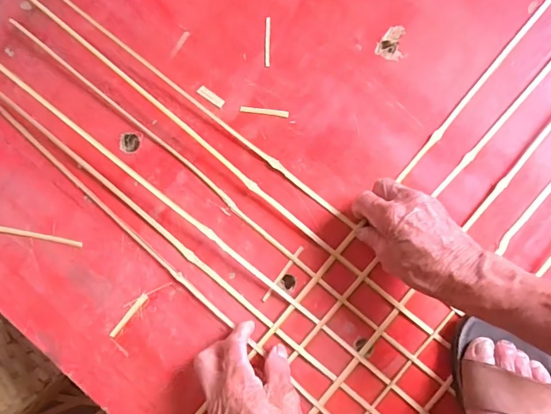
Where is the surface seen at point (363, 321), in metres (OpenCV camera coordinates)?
(0.090, 0.116, 0.433)

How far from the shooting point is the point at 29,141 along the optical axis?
475 mm

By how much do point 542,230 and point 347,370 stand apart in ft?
0.80

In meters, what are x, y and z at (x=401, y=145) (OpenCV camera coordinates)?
(0.131, -0.064, 0.440)

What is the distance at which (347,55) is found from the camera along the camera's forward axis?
1.493 feet

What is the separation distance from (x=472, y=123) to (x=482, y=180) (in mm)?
60

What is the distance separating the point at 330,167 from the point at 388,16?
175mm

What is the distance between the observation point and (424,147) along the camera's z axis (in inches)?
17.26

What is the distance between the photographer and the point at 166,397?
17.58 inches

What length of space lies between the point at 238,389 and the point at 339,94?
0.992 feet

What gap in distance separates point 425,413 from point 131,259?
0.34 m

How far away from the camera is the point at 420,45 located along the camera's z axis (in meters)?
0.45

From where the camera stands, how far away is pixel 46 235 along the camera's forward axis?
0.47 meters

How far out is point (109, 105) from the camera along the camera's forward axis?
1.532 feet

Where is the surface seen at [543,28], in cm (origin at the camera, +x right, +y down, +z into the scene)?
(28.1, -18.6, 44.0)

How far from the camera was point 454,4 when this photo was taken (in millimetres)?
452

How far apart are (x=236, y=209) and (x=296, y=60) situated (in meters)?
0.17

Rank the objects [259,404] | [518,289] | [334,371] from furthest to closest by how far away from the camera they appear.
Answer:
1. [334,371]
2. [259,404]
3. [518,289]

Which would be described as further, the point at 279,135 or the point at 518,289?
the point at 279,135

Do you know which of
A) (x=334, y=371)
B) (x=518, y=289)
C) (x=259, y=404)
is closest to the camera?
(x=518, y=289)

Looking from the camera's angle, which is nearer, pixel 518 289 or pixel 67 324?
pixel 518 289

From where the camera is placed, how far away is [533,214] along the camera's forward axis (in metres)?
0.43

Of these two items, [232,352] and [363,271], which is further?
[363,271]
